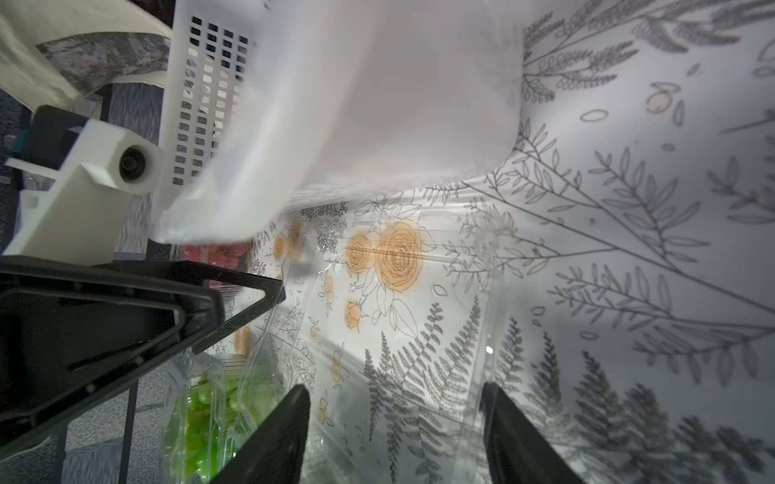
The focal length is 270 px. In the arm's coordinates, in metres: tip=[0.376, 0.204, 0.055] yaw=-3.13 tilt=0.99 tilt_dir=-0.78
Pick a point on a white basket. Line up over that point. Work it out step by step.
White basket: pixel (214, 27)
Going straight down, the gripper lands at: (463, 374)
Error right in the image: about -0.230 m
Error up in the image: about 0.288 m
Image right, in the arm's axes = (cos(yaw), sin(yaw)) = (cos(-3.13), sin(-3.13)) = (-1.000, -0.012)
Image up, in the arm's axes = (-sin(yaw), cos(yaw)) = (0.012, -1.000)
Move = error right * image right + error up * image up = -0.230 * (-1.000, -0.012) + 0.288 * (0.012, -1.000) = (0.233, -0.285) m
Target = tip + move = (0.376, 0.204) + (0.233, -0.285) = (0.609, -0.081) m
Distance to move = sqrt(0.233^2 + (-0.285)^2) = 0.368 m
Lined up before moving (within 0.02 m)? 0.368 >= 0.02, so no
